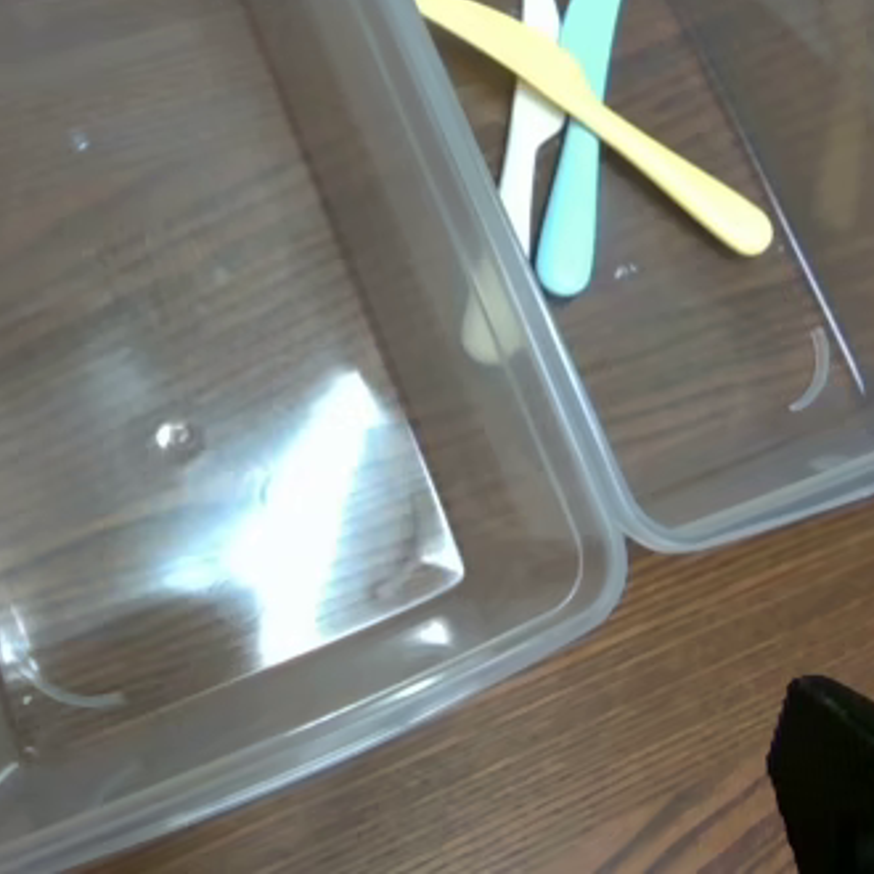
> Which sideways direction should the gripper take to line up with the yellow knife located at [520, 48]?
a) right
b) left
a) right
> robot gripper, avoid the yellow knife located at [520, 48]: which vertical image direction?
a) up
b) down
b) down
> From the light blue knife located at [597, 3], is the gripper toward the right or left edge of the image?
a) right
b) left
b) left
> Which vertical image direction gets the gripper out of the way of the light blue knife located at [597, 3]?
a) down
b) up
a) down
